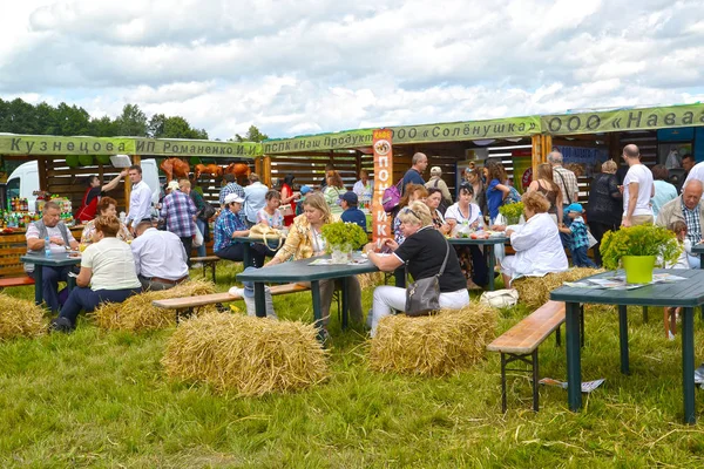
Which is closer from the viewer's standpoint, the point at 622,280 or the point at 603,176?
the point at 622,280

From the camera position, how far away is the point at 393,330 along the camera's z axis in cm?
527

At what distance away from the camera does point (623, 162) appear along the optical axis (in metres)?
14.8

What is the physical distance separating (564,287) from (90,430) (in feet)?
9.21

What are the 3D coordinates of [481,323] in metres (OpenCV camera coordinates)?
(0.93, 0.63, 5.54)

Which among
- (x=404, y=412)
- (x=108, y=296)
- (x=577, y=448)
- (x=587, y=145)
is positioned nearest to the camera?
(x=577, y=448)

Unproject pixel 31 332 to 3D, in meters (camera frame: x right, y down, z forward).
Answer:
(-2.88, 0.88, 6.95)

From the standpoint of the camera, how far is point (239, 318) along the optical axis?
545cm

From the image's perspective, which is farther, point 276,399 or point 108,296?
point 108,296

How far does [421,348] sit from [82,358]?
274 centimetres

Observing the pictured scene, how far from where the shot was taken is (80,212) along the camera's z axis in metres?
14.1

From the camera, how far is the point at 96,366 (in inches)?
227

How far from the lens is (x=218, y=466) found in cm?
382

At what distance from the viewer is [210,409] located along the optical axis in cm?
458

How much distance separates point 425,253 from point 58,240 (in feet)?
16.1

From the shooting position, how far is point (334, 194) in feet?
43.9

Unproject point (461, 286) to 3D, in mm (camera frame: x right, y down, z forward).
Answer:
(821, 391, 5797)

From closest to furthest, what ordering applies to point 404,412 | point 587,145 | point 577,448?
point 577,448 < point 404,412 < point 587,145

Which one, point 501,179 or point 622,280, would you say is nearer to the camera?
point 622,280

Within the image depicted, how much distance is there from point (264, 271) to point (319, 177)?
40.9 ft

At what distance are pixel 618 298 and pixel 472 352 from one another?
1.55 metres

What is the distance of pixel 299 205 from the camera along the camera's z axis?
46.5 ft

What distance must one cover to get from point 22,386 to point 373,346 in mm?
2399
